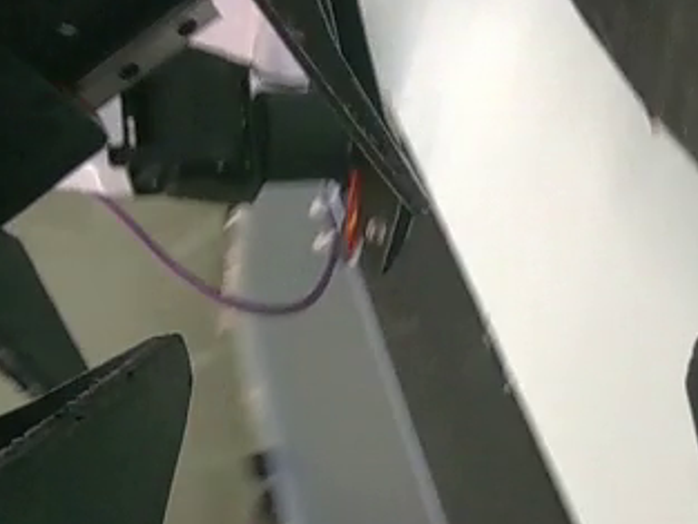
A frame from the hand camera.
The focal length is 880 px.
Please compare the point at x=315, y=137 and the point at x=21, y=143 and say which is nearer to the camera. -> Should be the point at x=21, y=143.
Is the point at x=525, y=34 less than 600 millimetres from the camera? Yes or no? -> yes
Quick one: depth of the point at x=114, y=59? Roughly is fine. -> I'd estimate 248 millimetres.
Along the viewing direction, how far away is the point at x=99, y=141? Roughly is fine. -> 255 millimetres, roughly.
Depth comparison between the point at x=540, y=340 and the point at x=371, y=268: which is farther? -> The point at x=371, y=268, I'd say.
